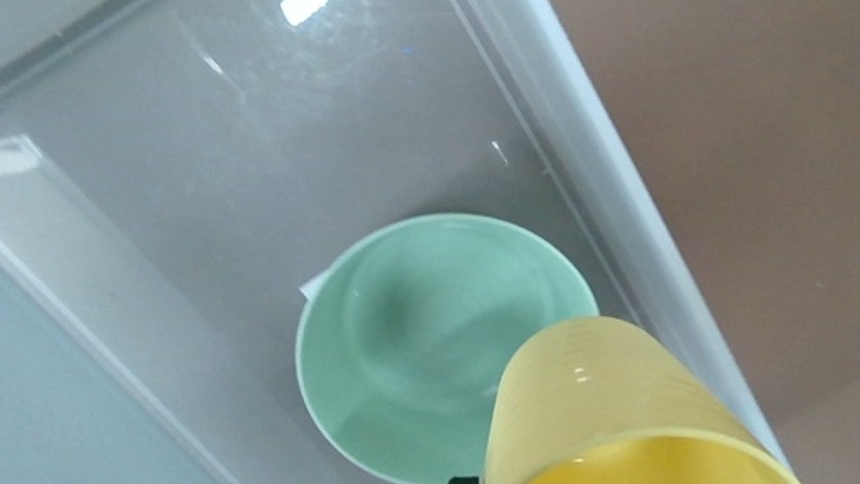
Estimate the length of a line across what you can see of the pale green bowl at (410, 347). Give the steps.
Real size ≈ 12.5 cm
Edge pixels: (339, 453), (508, 222)
Size in pixels = √((508 - 339)² + (453 - 222)²) = 286 px
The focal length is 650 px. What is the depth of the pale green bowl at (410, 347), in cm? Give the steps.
Depth = focal length × real size / size in pixels = 650 × 12.5 / 286 = 28.4 cm
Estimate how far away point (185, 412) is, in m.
0.301
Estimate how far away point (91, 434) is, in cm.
29.7
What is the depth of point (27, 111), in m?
0.250
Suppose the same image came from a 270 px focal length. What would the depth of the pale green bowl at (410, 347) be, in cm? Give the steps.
Depth = focal length × real size / size in pixels = 270 × 12.5 / 286 = 11.8 cm
